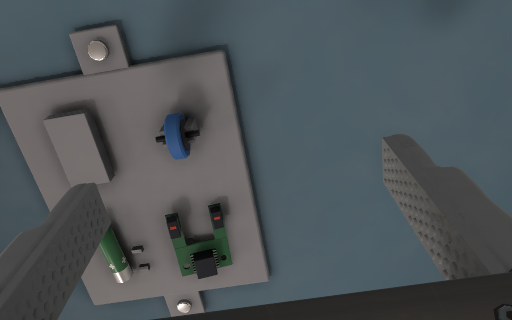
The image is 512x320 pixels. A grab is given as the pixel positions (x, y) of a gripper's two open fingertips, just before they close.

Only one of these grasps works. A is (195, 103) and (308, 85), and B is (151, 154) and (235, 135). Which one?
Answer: B

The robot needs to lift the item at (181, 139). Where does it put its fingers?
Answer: [[151, 131], [223, 126]]

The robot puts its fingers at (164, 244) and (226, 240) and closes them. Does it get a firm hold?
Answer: Yes

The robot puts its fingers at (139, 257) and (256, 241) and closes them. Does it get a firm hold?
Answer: Yes

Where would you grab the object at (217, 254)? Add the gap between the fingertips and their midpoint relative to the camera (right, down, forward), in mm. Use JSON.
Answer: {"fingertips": [[156, 245], [235, 236]], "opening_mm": 48, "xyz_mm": [-36, 49, 233]}

